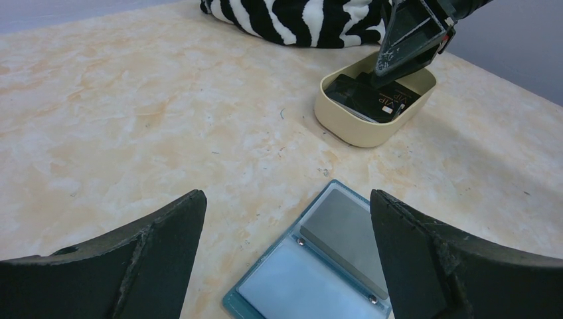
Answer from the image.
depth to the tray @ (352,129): 32.0 cm.
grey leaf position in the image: Not visible.
